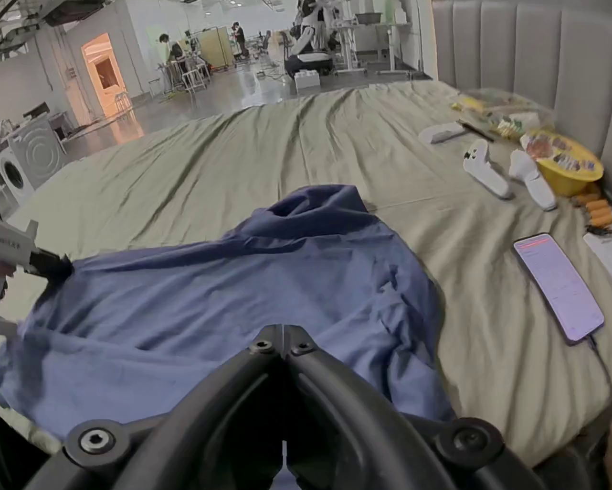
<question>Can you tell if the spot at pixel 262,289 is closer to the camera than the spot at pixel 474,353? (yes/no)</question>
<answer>no</answer>
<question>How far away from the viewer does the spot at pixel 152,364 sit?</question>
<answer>26.0 centimetres</answer>
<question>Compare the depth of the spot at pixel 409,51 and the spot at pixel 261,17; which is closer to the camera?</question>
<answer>the spot at pixel 409,51</answer>
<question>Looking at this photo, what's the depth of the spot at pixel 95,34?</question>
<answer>389.9 centimetres</answer>
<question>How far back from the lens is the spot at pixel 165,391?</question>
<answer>23.7 centimetres</answer>
